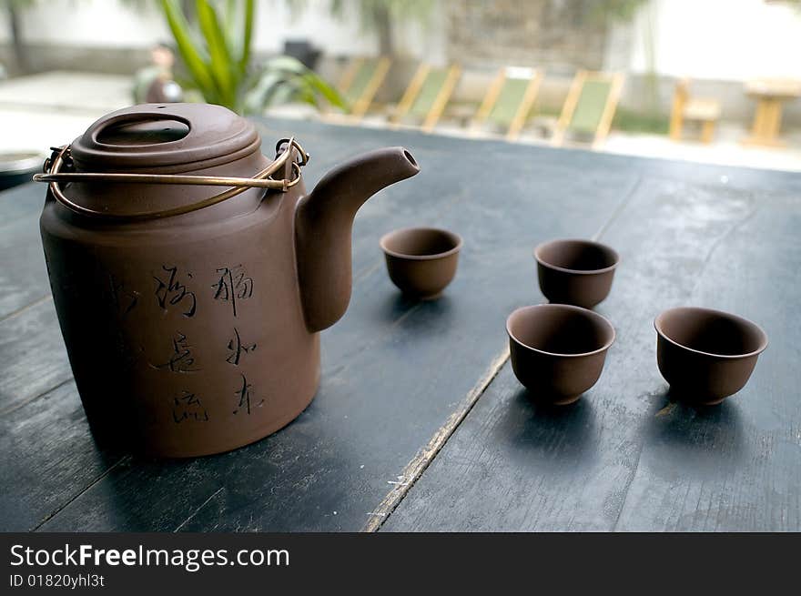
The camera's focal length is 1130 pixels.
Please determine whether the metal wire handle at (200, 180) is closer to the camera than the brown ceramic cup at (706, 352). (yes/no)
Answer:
yes
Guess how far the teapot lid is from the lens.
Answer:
550 mm
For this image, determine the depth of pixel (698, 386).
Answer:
611 mm
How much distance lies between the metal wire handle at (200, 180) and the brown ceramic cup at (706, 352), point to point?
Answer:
299 mm
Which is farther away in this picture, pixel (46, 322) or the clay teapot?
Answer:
pixel (46, 322)
